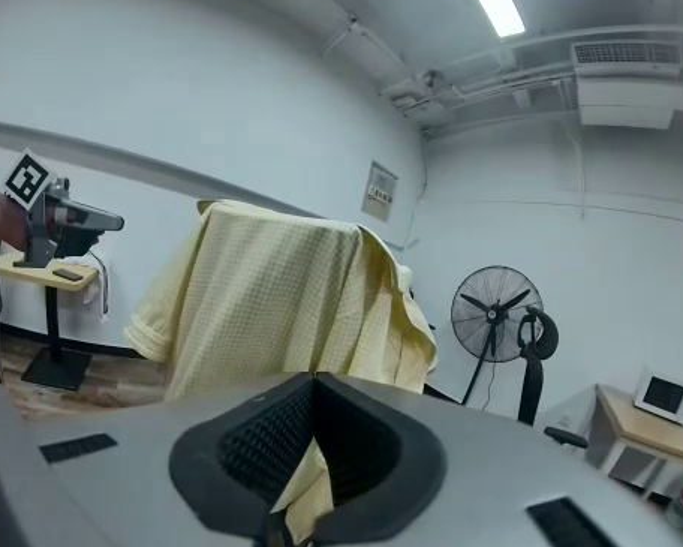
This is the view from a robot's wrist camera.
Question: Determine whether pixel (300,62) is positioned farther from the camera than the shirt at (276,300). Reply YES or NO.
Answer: YES

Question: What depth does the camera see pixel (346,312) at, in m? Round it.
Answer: Roughly 0.26 m from the viewpoint.

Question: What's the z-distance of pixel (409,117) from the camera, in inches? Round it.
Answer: Looks like 98 in.

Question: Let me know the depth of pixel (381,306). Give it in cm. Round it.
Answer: 28 cm.

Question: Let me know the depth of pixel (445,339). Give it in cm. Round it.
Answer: I'd estimate 231 cm.

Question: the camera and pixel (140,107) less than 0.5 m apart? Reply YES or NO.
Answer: NO

